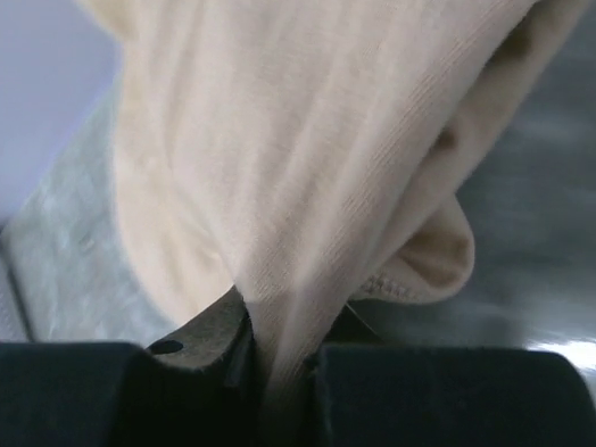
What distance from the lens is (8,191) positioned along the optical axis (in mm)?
516

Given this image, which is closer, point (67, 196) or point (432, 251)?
point (432, 251)

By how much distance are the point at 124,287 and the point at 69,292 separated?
149 millimetres

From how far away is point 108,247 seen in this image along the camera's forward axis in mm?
385

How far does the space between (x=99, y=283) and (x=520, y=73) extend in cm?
40.1

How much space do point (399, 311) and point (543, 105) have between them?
0.095 meters

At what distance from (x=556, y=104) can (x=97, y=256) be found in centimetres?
38.5

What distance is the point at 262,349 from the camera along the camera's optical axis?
0.273 feet

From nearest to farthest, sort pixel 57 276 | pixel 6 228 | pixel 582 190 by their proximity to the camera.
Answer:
pixel 582 190
pixel 57 276
pixel 6 228

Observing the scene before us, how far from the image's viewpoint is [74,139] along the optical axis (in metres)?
0.389

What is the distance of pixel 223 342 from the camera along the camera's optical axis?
77 millimetres

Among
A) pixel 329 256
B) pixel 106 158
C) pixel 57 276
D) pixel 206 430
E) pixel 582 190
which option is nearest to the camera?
pixel 206 430

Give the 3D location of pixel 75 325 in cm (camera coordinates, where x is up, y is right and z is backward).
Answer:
(-11.3, -24.6, -49.9)

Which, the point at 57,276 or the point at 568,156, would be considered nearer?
the point at 568,156

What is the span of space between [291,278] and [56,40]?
252 millimetres

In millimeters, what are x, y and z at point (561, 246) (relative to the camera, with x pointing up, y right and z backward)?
(-7, 81, -136)

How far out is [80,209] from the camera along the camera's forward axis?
0.412 m

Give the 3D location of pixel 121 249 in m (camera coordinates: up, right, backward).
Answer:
(-0.021, -0.144, -0.366)

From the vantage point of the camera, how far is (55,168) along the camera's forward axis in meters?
0.438

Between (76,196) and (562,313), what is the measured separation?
0.400m

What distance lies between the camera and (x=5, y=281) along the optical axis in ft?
2.139

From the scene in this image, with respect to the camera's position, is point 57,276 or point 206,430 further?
point 57,276

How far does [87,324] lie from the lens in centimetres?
46.9
